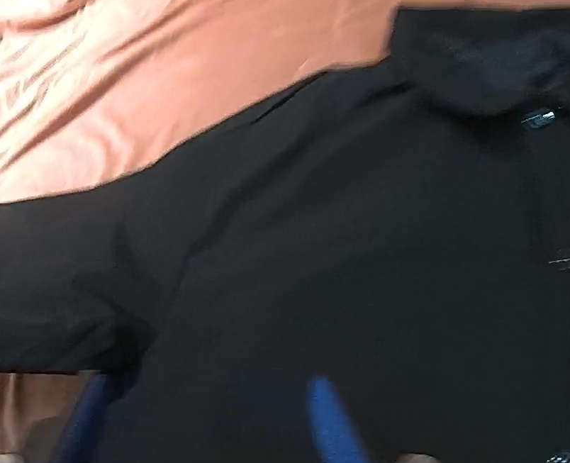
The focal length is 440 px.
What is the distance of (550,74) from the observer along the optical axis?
0.984 ft

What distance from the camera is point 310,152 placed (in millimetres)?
321

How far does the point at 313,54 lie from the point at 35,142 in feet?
1.16

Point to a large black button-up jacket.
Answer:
(464, 252)

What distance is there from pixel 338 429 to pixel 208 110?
0.37 meters

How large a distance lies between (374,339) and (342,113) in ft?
0.62

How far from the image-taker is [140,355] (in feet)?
0.87

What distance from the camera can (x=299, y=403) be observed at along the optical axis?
0.711 feet

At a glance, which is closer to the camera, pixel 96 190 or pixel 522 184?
pixel 522 184

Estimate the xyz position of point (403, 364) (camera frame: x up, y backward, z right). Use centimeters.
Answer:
(-6.6, -21.2, 6.3)

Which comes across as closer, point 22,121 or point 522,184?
point 522,184

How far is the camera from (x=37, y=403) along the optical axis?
0.884 feet

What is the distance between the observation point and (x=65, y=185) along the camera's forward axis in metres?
0.41

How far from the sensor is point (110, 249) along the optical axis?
31.0 centimetres

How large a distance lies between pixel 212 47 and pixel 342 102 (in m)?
0.22

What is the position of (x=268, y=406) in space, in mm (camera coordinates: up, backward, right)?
(-92, -220, -7)

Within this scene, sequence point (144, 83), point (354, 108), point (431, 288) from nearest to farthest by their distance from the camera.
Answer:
1. point (431, 288)
2. point (354, 108)
3. point (144, 83)

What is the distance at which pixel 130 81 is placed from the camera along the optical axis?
49.4cm
